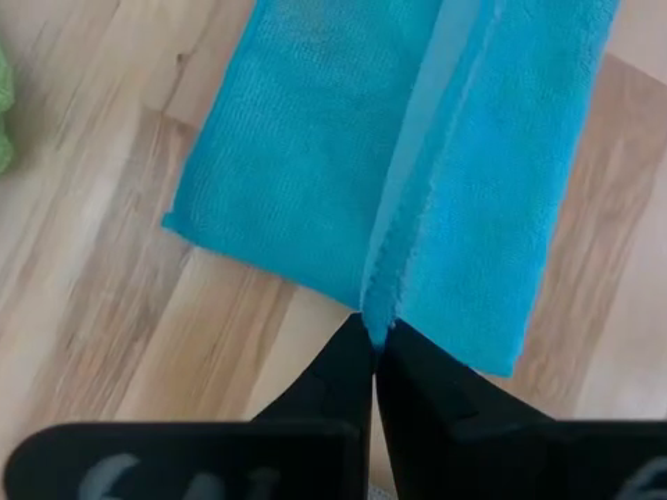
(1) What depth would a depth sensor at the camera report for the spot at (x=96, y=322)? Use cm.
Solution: From the lens, the spot at (x=96, y=322) is about 16.8 centimeters away.
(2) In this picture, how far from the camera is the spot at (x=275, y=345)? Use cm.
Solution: In this image, the depth of the spot at (x=275, y=345) is roughly 17.9 centimeters.
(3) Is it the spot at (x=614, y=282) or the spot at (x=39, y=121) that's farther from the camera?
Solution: In terms of distance to the camera, between the spot at (x=614, y=282) and the spot at (x=39, y=121) the larger belongs to the spot at (x=614, y=282).
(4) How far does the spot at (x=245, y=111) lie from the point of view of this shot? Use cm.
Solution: The spot at (x=245, y=111) is at a depth of 17.9 centimeters.
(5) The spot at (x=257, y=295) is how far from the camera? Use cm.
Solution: The estimated depth of the spot at (x=257, y=295) from the camera is 17.9 centimeters.
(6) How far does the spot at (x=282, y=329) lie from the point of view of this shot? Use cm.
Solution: In camera coordinates, the spot at (x=282, y=329) has a depth of 18.0 centimeters.
